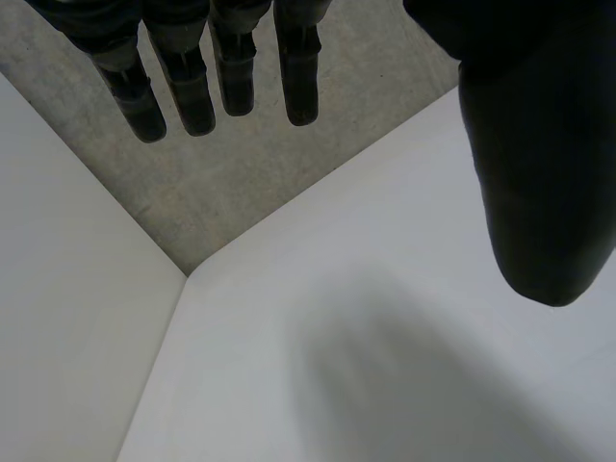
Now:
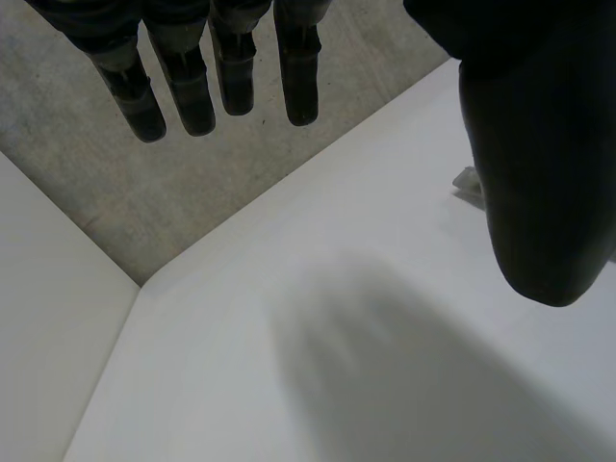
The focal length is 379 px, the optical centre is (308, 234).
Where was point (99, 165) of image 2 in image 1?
[152, 155]
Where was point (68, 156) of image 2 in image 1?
[124, 146]
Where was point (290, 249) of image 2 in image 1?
[346, 244]
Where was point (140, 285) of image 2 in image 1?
[186, 275]
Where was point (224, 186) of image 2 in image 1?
[272, 178]
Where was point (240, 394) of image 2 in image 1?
[306, 389]
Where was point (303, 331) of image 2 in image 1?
[371, 329]
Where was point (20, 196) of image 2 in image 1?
[80, 185]
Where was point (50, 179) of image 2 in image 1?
[106, 168]
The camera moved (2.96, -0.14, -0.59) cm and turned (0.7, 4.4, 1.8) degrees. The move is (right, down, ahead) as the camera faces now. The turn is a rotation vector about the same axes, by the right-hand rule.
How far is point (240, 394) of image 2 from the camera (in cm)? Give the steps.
Same point in image 1: (306, 389)
Lens distortion: small
Without the rotation = (306, 389) rotated by (-0.7, -4.4, -1.8) degrees = (282, 395)
Parallax in x = 282 - 240 = 42 px
Pixels from centre = 282 - 308 = -26 px
Depth = (focal length * move right - pixels from centre * move ahead) / parallax = (379 * 2.96 - (-26) * (-0.59)) / 42 = (1121.84 - 15.34) / 42 = 1106.5 / 42 = 26.3 cm
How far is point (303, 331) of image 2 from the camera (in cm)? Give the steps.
Same point in image 1: (371, 329)
Lens distortion: small
Without the rotation = (371, 329) rotated by (-0.7, -4.4, -1.8) degrees = (345, 331)
Parallax in x = 345 - 303 = 42 px
Pixels from centre = 345 - 308 = 37 px
Depth = (focal length * move right - pixels from centre * move ahead) / parallax = (379 * 2.96 - 37 * (-0.59)) / 42 = (1121.84 - (-21.83)) / 42 = 1143.67 / 42 = 27.2 cm
